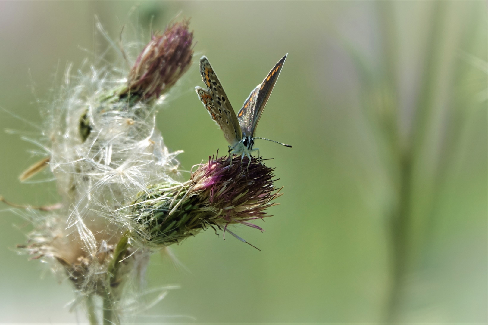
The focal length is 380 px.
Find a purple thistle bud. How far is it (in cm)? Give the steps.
Location: (161, 63)
Opposite edges: (132, 97), (188, 20)
Size in the image = √((188 − 132)² + (97 − 20)²) = 95 px
Physical size ≈ 1.7 cm
Depth = focal length × physical size ÷ size in the image = 380 × 1.7 ÷ 95 = 6.8 cm
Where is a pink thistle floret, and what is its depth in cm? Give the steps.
Location: (207, 200)
Opposite edges: (137, 221), (275, 180)
Size in the image = √((275 − 137)² + (221 − 180)²) = 144 px
Physical size ≈ 1.9 cm
Depth = focal length × physical size ÷ size in the image = 380 × 1.9 ÷ 144 = 5.0 cm
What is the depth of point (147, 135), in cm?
6.7
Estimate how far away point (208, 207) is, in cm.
4.9
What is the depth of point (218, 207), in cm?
4.9
